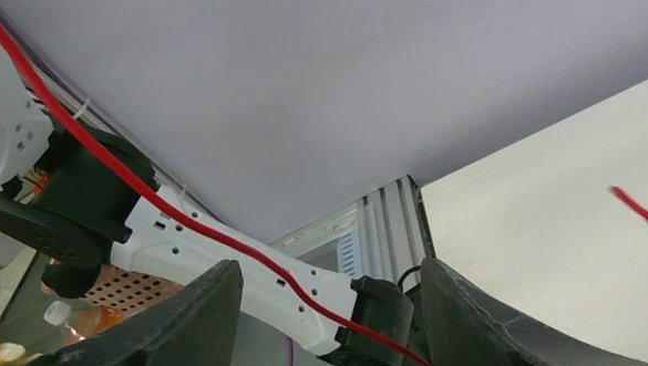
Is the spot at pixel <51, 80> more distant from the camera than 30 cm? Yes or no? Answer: Yes.
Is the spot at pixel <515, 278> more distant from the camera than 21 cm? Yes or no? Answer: Yes.
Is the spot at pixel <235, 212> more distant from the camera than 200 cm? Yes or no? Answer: No.
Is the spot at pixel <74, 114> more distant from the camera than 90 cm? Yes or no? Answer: No.
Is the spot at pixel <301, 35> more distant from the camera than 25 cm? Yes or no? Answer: Yes.
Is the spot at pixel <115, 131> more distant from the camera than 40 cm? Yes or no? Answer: Yes.
